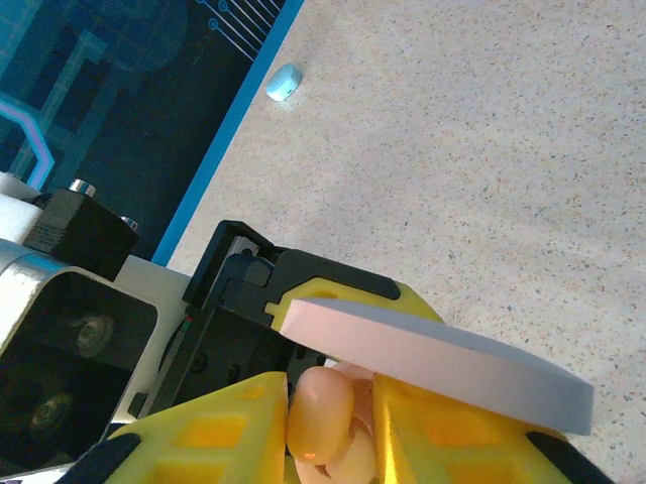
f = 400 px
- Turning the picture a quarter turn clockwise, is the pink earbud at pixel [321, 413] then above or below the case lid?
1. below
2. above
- 2.
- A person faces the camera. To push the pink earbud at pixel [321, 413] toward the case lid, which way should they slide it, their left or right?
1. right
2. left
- 2.
